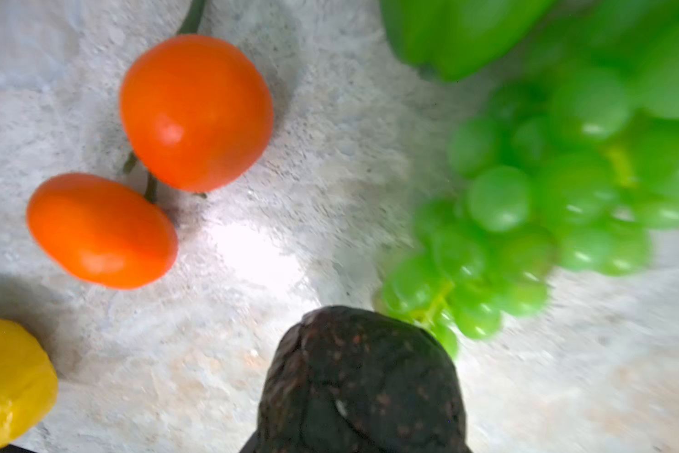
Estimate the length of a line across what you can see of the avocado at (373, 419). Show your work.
Physical span ≈ 4.9 cm
Opposite edges: (257, 419), (465, 419)
Span in pixels = 465 - 257 = 208 px
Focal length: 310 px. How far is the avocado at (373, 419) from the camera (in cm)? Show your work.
Distance from the camera = focal length × physical span / span in pixels = 310 × 4.9 / 208 = 7.3 cm
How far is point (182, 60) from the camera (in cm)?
7.8
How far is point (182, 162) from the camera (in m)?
0.09
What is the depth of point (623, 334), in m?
0.16
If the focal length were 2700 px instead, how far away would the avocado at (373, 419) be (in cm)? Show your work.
Distance from the camera = focal length × physical span / span in pixels = 2700 × 4.9 / 208 = 63.6 cm
